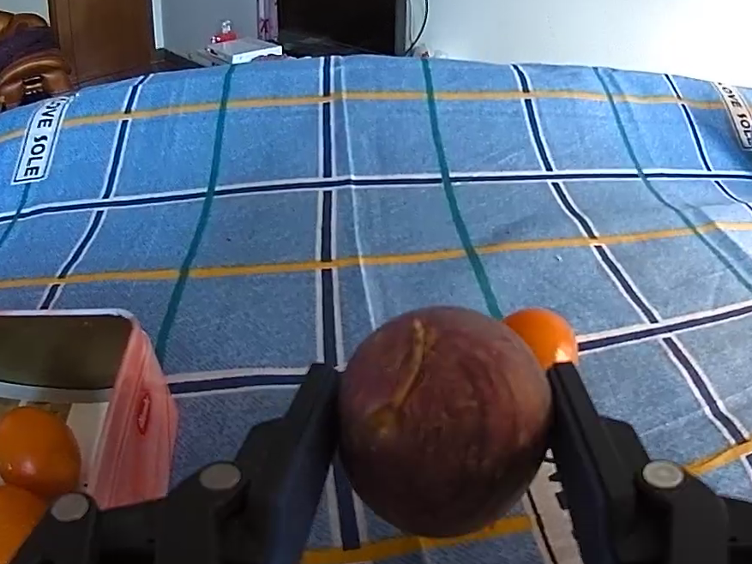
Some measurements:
Someone named the side of the large reddish-brown fruit located at (444, 408) that the orange located at (34, 447) is on and got it right. Which side did they name, left or right? left
After releasing the orange located at (34, 447), which way in the camera image should the wrist move to get to the large reddish-brown fruit located at (444, 408), right or left? right
